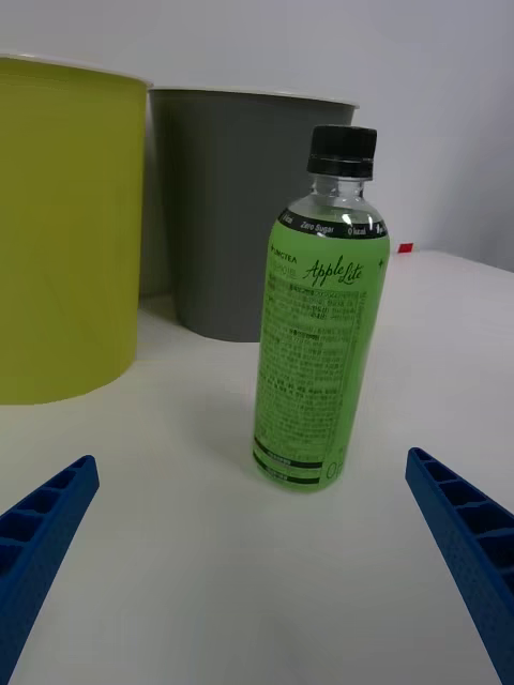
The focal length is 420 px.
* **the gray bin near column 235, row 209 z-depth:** 375 millimetres
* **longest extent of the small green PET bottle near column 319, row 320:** 201 millimetres
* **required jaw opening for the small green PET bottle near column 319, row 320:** 60 millimetres
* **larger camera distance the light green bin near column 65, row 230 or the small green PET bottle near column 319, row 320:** the light green bin
